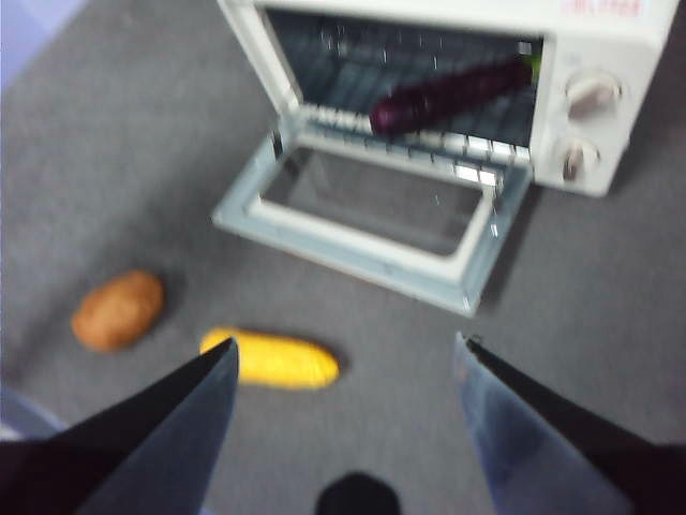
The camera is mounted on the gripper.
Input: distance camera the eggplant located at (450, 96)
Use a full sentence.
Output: The distance between the lens and the eggplant located at (450, 96) is 431 mm.
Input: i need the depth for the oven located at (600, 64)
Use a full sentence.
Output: The oven located at (600, 64) sits 328 mm from the camera.
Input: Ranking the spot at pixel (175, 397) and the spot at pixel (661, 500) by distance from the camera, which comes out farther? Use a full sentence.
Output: Out of the spot at pixel (175, 397) and the spot at pixel (661, 500), the one further from the camera is the spot at pixel (175, 397).
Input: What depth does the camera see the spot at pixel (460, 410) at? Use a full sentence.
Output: The range from the camera to the spot at pixel (460, 410) is 417 mm.
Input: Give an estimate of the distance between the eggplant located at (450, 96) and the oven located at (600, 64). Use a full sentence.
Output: The real-world distance between the eggplant located at (450, 96) and the oven located at (600, 64) is approximately 131 mm.
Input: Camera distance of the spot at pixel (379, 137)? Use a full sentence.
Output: In this image, the depth of the spot at pixel (379, 137) is roughly 522 mm.
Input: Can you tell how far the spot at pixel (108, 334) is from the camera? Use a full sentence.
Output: Along the camera's viewing axis, the spot at pixel (108, 334) is 476 mm out.
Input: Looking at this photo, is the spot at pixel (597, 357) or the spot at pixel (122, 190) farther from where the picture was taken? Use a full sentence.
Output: Comparing the spot at pixel (597, 357) with the spot at pixel (122, 190), the object at greater depth is the spot at pixel (122, 190).
